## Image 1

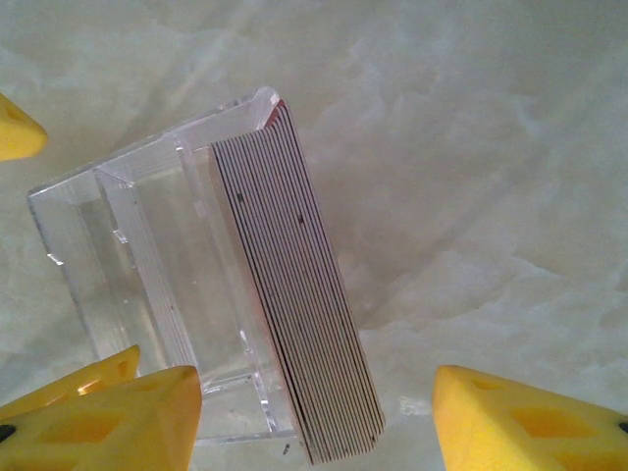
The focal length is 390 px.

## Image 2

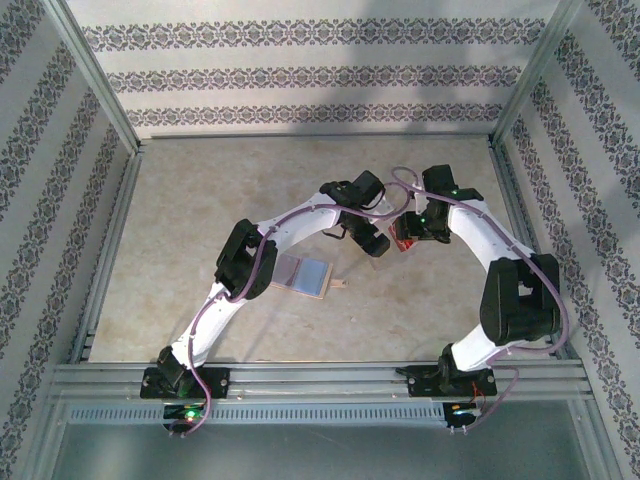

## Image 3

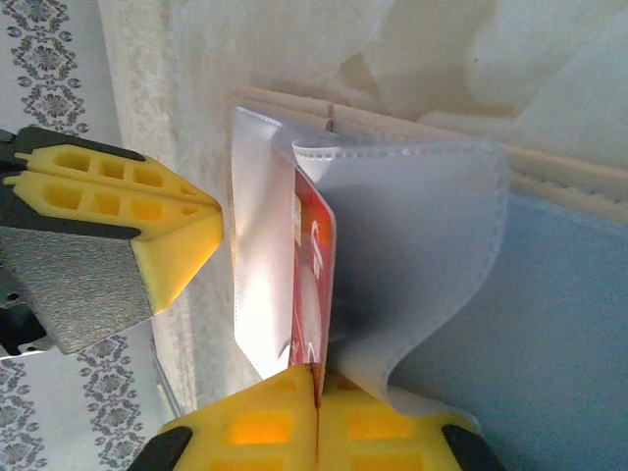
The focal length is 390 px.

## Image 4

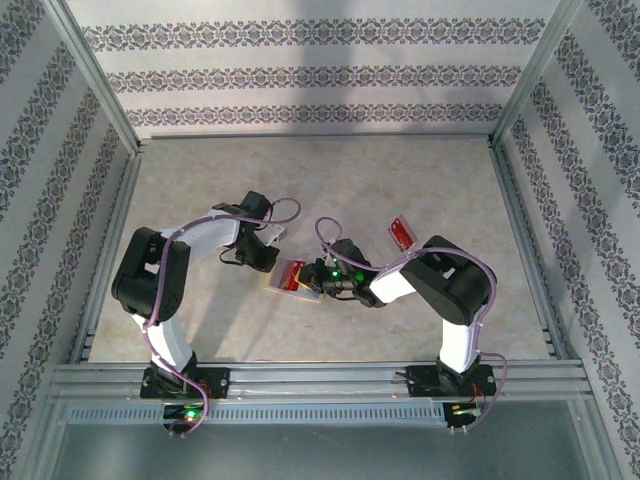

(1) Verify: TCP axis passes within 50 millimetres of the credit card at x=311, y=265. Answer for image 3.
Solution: yep
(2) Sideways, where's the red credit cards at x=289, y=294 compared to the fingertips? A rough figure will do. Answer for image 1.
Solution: 6 millimetres left or so.
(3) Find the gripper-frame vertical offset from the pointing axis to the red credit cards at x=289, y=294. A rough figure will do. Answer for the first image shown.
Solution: 19 millimetres up.
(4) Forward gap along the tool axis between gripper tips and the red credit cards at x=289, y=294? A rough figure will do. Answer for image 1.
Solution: The red credit cards at x=289, y=294: 10 millimetres.
